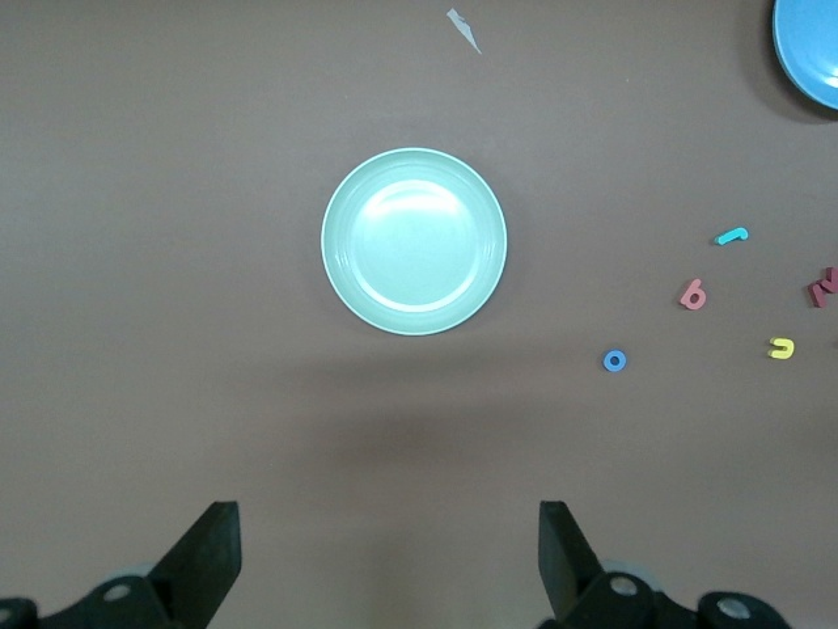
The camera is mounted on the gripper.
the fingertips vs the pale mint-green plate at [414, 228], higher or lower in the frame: lower
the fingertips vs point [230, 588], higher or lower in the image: higher
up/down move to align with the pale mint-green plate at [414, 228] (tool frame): 0.127 m up
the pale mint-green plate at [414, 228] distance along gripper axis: 0.400 m
